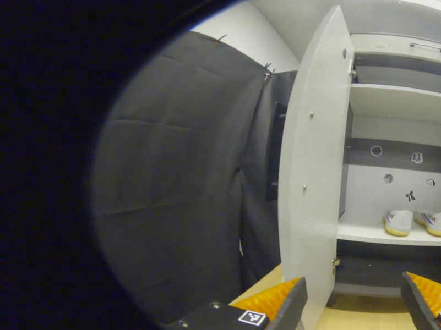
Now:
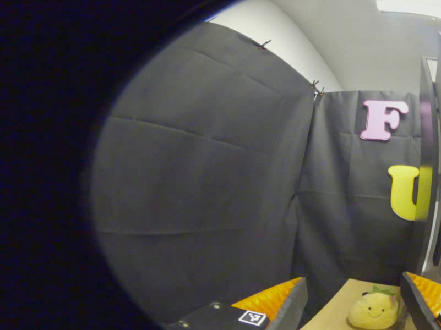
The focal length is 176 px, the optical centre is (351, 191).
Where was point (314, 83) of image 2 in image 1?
[266, 66]
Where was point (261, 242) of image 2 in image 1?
[209, 215]
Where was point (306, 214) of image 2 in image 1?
[251, 187]
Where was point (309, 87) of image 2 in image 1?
[260, 69]
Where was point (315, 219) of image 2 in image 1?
[259, 192]
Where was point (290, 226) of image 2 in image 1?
[237, 200]
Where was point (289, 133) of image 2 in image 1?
[235, 113]
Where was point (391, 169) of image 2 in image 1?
hidden
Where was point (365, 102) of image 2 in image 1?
hidden
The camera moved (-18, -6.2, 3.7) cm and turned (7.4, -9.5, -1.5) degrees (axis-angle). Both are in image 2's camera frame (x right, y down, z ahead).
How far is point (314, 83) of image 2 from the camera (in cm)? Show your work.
Match in image 1: (266, 66)
Lens distortion: too large to triangulate
Estimated depth ≈ 102.5 cm
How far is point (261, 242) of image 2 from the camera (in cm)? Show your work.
Match in image 1: (209, 215)
Lens distortion: too large to triangulate
Estimated depth ≈ 72.5 cm
